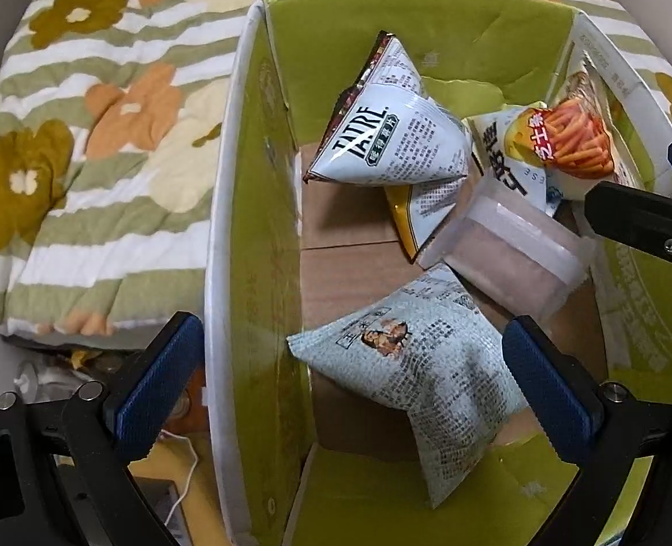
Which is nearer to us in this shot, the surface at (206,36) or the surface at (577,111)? the surface at (577,111)
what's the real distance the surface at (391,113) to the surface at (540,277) 13.8 centimeters
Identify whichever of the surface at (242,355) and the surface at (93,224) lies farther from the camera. the surface at (93,224)
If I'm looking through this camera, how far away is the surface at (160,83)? 56.9 centimeters
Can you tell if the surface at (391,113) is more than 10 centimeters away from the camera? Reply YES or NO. YES
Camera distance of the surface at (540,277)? 20.1 centimeters
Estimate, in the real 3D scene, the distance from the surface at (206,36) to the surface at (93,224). 46.1 centimeters
